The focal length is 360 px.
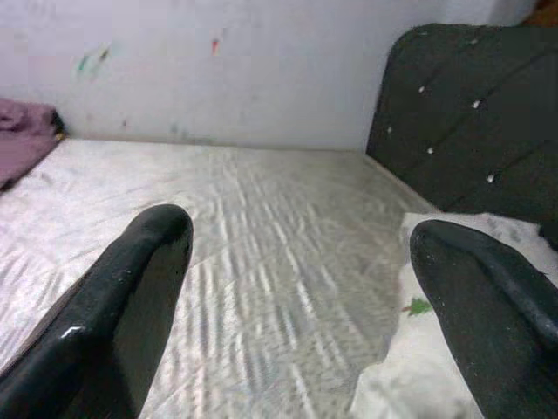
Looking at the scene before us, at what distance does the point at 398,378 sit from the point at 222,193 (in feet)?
2.373

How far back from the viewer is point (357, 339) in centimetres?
62.7

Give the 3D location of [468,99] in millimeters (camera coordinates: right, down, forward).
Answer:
(558, -320, 1037)

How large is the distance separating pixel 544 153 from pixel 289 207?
2.131 feet

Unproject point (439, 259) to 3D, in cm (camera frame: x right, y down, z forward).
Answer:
(4.0, 1.3, 8.8)

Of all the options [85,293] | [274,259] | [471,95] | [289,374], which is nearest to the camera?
[85,293]

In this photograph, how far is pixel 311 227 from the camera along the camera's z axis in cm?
95.6

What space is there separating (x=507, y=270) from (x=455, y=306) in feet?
0.057

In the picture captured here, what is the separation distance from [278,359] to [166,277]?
53.5cm

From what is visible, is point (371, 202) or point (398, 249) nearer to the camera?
point (398, 249)

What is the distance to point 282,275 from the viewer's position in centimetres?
75.9

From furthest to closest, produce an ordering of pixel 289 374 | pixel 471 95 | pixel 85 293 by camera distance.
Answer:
pixel 471 95 > pixel 289 374 > pixel 85 293

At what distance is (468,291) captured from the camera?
0.251ft

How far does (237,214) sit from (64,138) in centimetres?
78.5

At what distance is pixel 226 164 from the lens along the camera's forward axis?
1266mm

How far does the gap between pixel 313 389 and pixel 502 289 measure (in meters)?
0.528

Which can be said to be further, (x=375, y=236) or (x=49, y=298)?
(x=375, y=236)

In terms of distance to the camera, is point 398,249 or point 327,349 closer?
point 327,349

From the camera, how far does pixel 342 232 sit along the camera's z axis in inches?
37.37

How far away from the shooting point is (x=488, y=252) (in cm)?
7.5

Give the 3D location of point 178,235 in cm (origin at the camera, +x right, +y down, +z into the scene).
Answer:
(-2.6, 0.7, 9.1)

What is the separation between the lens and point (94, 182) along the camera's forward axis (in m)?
1.017

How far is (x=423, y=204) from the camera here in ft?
3.839
